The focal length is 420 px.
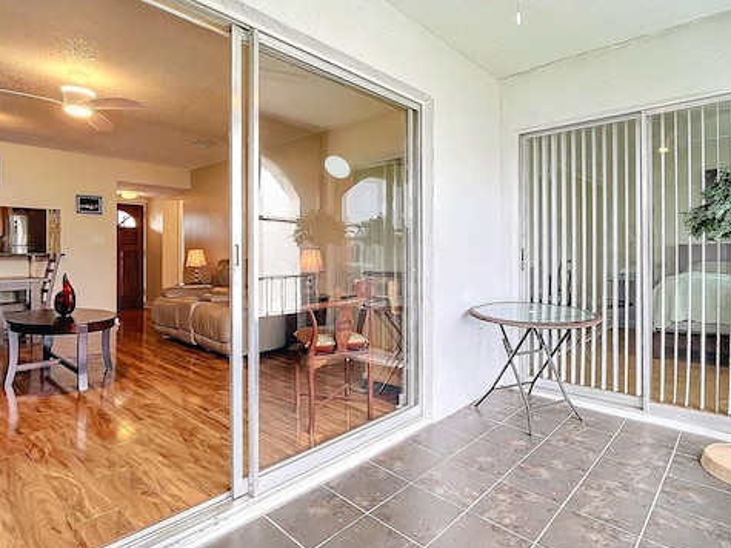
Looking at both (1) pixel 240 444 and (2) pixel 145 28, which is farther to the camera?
(2) pixel 145 28

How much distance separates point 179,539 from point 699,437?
9.42 feet

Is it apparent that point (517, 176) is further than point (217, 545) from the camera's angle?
Yes

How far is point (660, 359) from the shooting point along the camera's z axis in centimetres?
274

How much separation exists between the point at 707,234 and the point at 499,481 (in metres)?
1.74

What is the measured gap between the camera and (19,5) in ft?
9.24

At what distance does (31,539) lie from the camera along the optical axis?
1.81m

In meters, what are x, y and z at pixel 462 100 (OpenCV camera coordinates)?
(0.74, -1.29, 3.06)

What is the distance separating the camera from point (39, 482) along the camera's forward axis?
7.36ft

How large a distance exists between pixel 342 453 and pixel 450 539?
0.84m

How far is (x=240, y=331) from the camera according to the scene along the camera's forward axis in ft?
6.32

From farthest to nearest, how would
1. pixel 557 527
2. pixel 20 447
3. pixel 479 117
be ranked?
pixel 479 117 → pixel 20 447 → pixel 557 527

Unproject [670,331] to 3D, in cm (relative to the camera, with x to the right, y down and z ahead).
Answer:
(211, 40, 269)

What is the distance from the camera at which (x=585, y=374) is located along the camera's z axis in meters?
3.13

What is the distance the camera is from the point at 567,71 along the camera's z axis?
9.91 feet

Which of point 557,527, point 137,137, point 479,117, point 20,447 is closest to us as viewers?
point 557,527

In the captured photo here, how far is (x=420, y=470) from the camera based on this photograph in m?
2.21

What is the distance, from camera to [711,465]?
2028 millimetres

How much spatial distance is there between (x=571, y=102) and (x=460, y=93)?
843 millimetres

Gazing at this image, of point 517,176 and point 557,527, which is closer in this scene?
point 557,527

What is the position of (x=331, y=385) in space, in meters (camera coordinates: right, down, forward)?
(-0.19, 0.68, 2.59)

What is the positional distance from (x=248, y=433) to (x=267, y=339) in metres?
0.43

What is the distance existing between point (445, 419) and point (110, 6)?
11.2ft
